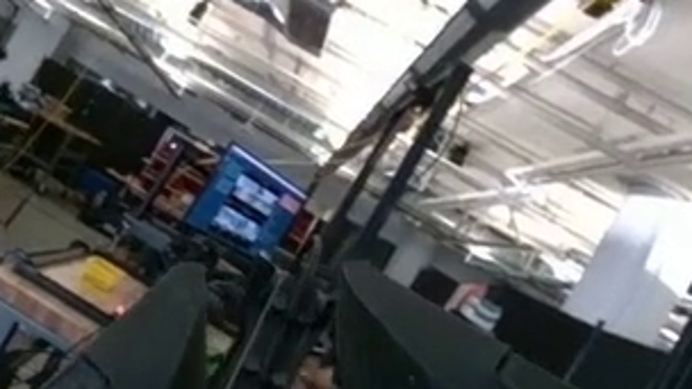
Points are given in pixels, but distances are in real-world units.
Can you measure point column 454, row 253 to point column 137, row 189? I get 231.0 cm.
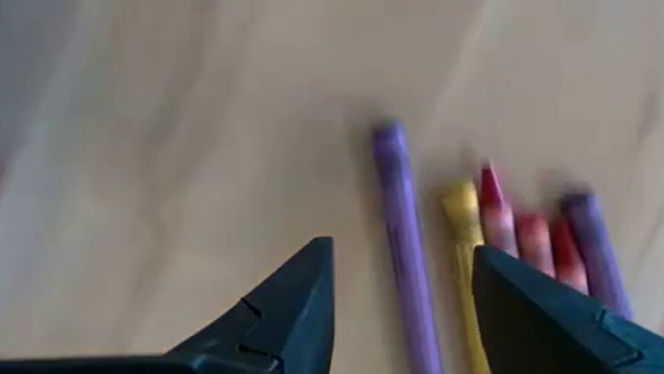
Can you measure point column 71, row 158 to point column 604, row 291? I get 14.3 cm.
